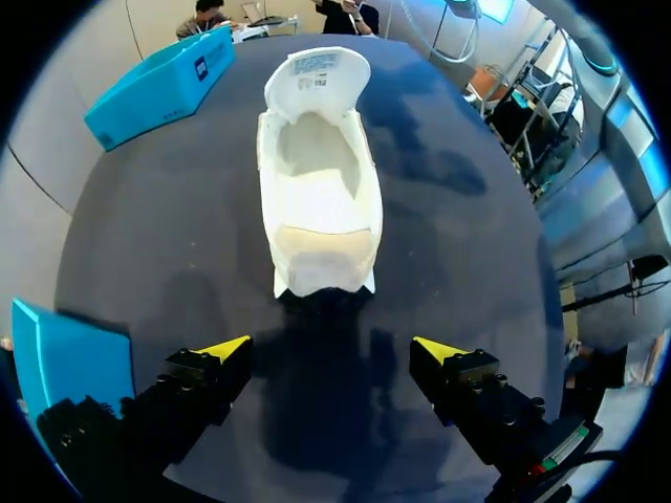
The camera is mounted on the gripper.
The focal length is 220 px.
Operator: Which of pixel <399, 143> or pixel <462, 92> is the shorter distance from the camera?
Robot: pixel <399, 143>
Operator: Which of pixel <380, 443> or pixel <436, 264> is the shorter distance from the camera?
Robot: pixel <380, 443>
Operator: Which of pixel <498, 390> or pixel <283, 430> is the shorter distance from the camera?
Robot: pixel <498, 390>
Operator: Distance from pixel <462, 92> to pixel <380, 443>? A rough figure will do.
Robot: 173 centimeters
